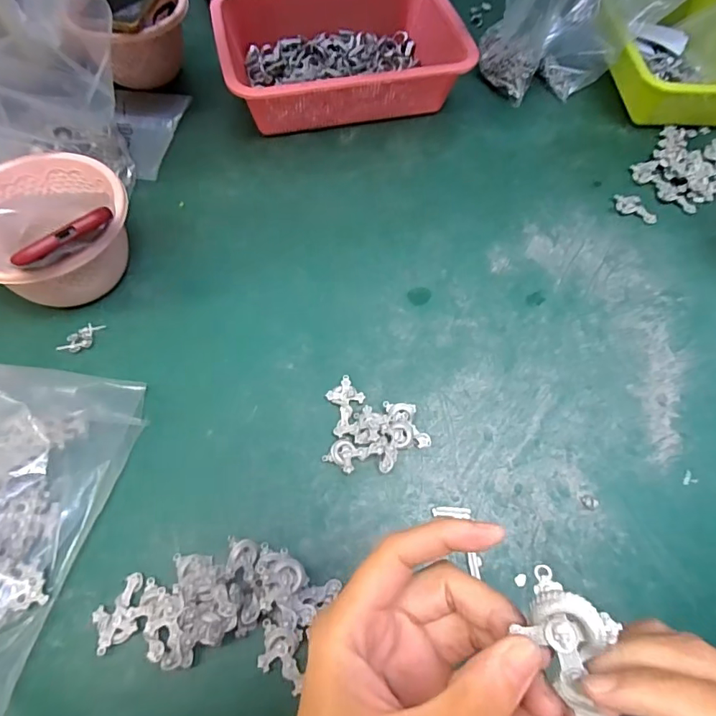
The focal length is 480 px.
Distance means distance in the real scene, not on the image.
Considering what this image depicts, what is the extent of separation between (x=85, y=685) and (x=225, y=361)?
26.2 cm

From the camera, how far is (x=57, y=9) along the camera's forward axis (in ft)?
1.893

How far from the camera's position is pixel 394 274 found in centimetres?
50.8

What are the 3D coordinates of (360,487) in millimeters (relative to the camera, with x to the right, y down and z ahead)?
(1, 108, 400)

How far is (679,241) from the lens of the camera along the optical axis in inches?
21.66

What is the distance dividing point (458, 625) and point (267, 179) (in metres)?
0.514

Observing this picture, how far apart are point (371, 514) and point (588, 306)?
309mm

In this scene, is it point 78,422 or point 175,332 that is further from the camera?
point 175,332

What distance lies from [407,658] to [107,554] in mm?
280

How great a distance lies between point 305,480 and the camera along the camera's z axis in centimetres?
40.2

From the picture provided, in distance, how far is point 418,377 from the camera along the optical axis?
451 mm

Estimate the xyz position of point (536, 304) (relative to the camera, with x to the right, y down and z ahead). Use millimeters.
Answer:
(183, -55, 498)

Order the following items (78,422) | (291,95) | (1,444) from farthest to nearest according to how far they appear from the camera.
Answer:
1. (291,95)
2. (78,422)
3. (1,444)

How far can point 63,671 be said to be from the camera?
1.089ft

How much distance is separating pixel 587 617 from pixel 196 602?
27.7 cm

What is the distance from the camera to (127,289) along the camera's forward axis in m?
0.486

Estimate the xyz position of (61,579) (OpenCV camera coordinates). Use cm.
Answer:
(-22.3, 16.6, 35.5)

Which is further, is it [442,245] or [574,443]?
[442,245]

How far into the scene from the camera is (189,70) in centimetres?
64.5

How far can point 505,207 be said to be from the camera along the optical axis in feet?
1.834

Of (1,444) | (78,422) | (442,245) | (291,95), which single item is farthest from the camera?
(291,95)

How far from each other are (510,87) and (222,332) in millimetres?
523

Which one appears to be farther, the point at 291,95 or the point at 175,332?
the point at 291,95
